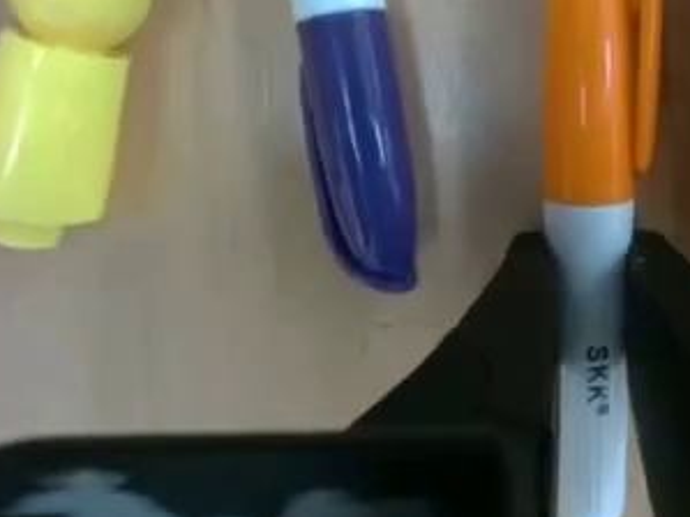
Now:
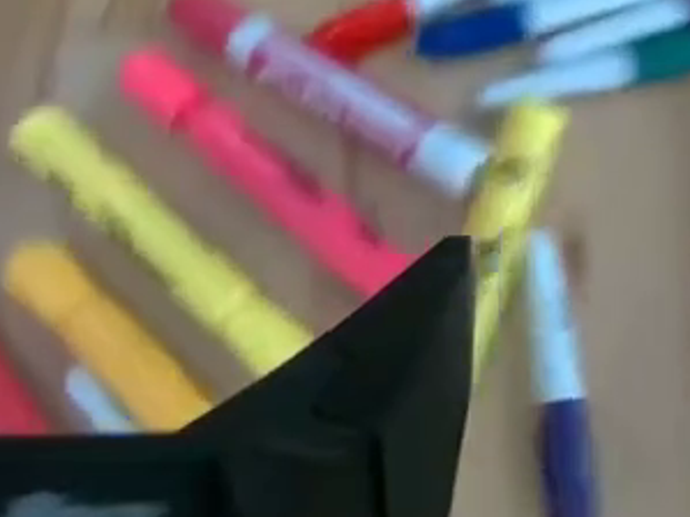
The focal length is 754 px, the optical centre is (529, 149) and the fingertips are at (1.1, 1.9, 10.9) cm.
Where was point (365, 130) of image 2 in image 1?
out of view
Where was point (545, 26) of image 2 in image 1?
out of view
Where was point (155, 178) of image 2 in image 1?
out of view
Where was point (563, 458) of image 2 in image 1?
[352, 125]
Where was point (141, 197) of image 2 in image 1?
out of view
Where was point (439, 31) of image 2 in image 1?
out of view
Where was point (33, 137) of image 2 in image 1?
out of view
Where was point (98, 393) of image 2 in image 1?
out of view
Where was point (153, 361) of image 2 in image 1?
out of view
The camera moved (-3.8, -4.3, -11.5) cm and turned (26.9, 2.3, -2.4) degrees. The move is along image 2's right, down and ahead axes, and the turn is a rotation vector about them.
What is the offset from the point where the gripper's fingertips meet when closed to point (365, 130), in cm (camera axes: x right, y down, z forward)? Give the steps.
Match in image 1: out of view, so can't triangulate
Depth ≈ 22.8 cm
Right of the camera = (x - centre x) · depth / focal length = (365 - 529) · 22.8 / 754 = -5.0 cm
Down from the camera = (y - centre y) · depth / focal length = (130 - 149) · 22.8 / 754 = -0.6 cm
Offset = (right, down, depth) - fingertips = (-5.0, -0.6, 22.8) - (1.1, 1.9, 10.9) = (-6.1, -2.5, 11.9) cm
Would closing now pinch that exact spot? no
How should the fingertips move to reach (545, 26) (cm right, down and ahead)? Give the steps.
Match in image 1: out of view, so can't triangulate
Depth ≈ 24.6 cm
Right of the camera = (x - centre x) · depth / focal length = (545 - 529) · 24.6 / 754 = 0.5 cm
Down from the camera = (y - centre y) · depth / focal length = (26 - 149) · 24.6 / 754 = -4.0 cm
Offset = (right, down, depth) - fingertips = (0.5, -4.0, 24.6) - (1.1, 1.9, 10.9) = (-0.6, -5.9, 13.7) cm
Would closing now pinch that exact spot? no
